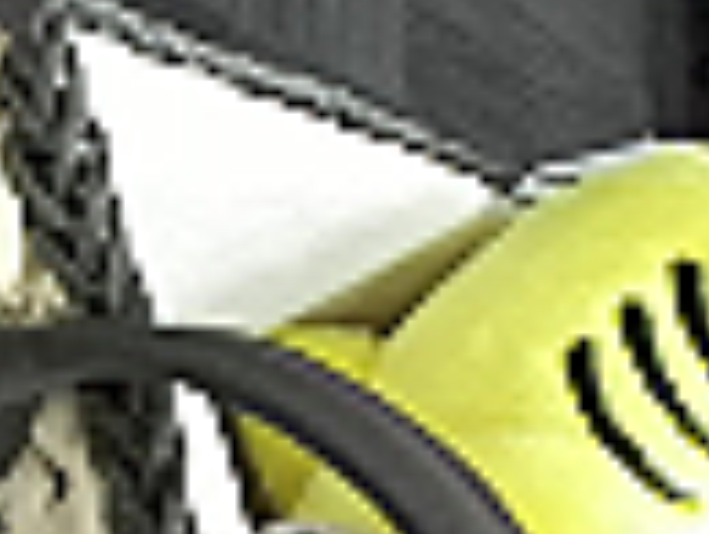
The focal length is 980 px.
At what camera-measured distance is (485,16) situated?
136.6 cm

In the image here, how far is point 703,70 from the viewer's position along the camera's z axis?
1.937 meters

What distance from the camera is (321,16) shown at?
108.7cm

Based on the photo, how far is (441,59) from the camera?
1264 millimetres

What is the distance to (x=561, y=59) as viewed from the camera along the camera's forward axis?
152.7 cm

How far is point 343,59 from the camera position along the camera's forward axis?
110.3 cm
